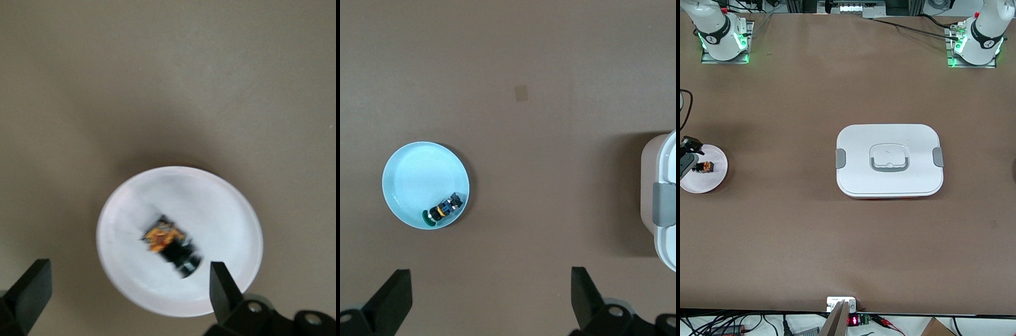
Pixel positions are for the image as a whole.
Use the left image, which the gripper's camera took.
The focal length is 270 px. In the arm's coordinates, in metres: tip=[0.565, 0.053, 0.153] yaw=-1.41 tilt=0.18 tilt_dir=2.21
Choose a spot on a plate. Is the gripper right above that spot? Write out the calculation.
Plate: at (218, 210)
Going straight down, the gripper lands at: (160, 194)
Error right in the picture ≈ 0.065 m
Error up in the picture ≈ -0.015 m
Picture right, in the arm's axes = (cos(yaw), sin(yaw)) = (cos(-1.41), sin(-1.41)) = (0.160, -0.987)
Picture up, in the arm's axes = (-sin(yaw), cos(yaw)) = (0.987, 0.160)
Move = error right * picture right + error up * picture up = 0.065 * (0.160, -0.987) + (-0.015) * (0.987, 0.160) = (-0.004, -0.067) m
Target = tip + move = (0.565, 0.053) + (-0.004, -0.067) = (0.561, -0.014) m
Length of the move = sqrt((-0.004)^2 + (-0.067)^2) = 0.067 m
Lined up (within 0.02 m)? 0.067 >= 0.02, so no
